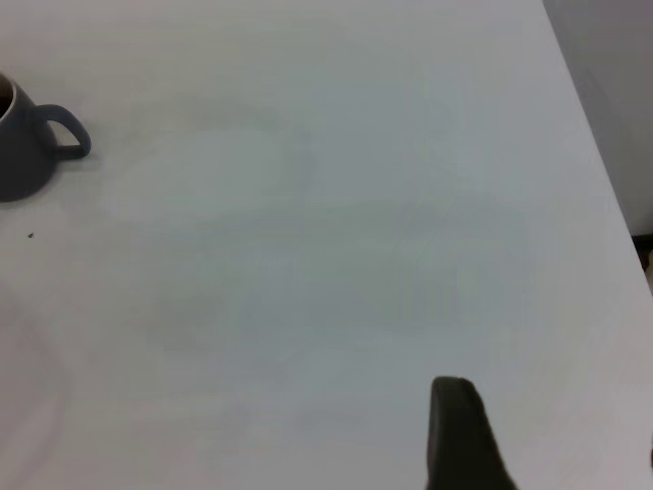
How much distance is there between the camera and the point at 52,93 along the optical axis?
0.626m

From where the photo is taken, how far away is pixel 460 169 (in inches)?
23.04

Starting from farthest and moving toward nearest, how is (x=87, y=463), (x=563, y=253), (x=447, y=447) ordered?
(x=563, y=253) → (x=87, y=463) → (x=447, y=447)

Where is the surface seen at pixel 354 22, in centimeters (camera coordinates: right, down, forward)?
(3.7, -24.9, 68.2)

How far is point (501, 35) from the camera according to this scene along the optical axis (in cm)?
67.7

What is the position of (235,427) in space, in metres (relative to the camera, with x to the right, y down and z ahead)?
(-0.064, 0.132, 0.463)

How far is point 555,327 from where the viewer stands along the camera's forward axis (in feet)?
1.664

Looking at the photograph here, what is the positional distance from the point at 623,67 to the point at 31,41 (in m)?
0.810

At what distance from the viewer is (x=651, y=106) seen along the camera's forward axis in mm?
1024

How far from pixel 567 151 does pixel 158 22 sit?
446mm

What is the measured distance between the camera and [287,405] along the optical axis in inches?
18.58

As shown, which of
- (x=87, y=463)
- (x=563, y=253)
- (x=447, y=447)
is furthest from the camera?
(x=563, y=253)

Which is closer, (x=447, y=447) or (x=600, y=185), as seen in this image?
(x=447, y=447)

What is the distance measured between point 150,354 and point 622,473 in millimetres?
363

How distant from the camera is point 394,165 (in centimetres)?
58.7

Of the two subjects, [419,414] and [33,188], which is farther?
[33,188]

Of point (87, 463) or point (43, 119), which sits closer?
point (87, 463)

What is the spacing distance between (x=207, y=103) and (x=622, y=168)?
87.7 centimetres

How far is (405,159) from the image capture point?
591mm

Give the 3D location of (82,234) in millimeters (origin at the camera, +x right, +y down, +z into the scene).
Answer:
(-209, -14, 547)

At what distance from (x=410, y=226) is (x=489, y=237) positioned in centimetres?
6.9

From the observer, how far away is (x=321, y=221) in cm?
55.6

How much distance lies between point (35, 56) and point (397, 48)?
0.379 meters
